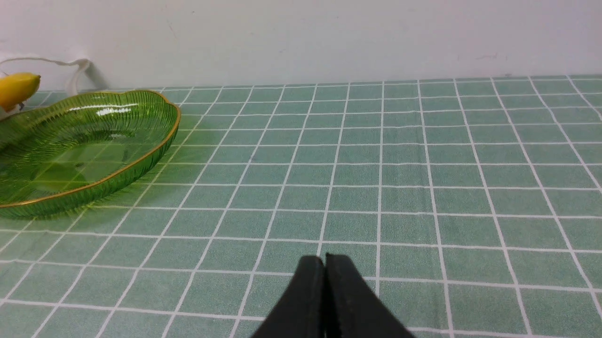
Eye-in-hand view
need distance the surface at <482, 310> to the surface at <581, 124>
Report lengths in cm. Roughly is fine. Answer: The segment joining the surface at <482, 310> and the surface at <581, 124> has a length of 29 cm.
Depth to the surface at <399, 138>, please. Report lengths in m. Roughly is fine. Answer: Measured from the camera, the surface at <399, 138> is 0.46 m away.
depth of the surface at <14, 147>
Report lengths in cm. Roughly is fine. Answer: Seen from the camera, the surface at <14, 147> lies at a depth of 50 cm.
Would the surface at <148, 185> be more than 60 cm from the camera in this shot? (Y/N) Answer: N
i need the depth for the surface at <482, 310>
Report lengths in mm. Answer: From the lens, the surface at <482, 310> is about 274 mm away.
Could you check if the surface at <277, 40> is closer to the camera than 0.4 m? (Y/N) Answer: N
